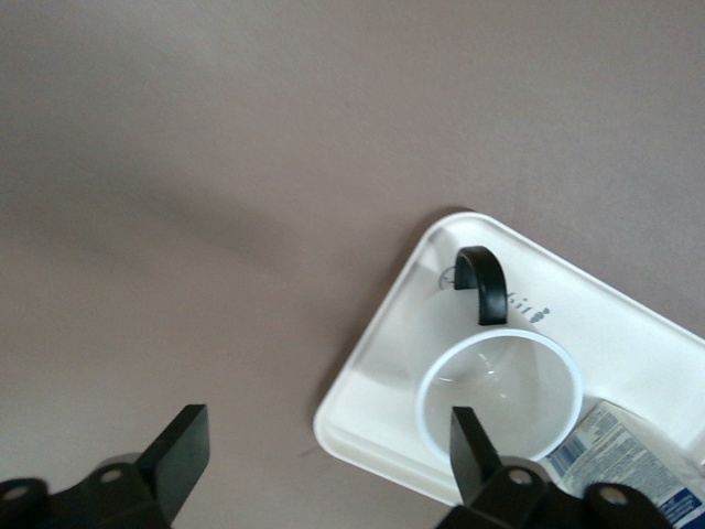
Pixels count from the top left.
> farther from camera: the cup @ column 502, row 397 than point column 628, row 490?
yep
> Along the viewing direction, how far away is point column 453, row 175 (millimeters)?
284 millimeters
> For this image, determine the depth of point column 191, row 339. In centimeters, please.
31.5 centimeters
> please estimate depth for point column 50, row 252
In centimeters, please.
29.2 centimeters
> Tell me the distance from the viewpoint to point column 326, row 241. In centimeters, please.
29.5 centimeters
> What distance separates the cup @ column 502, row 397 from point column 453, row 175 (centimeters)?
15.4 centimeters
